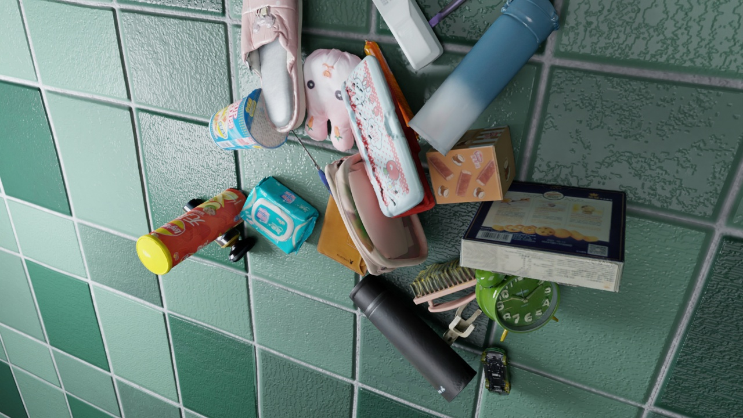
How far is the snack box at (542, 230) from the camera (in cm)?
68.2
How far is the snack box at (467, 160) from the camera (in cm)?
73.7
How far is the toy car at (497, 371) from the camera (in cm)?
90.1
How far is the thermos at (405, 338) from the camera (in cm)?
91.5
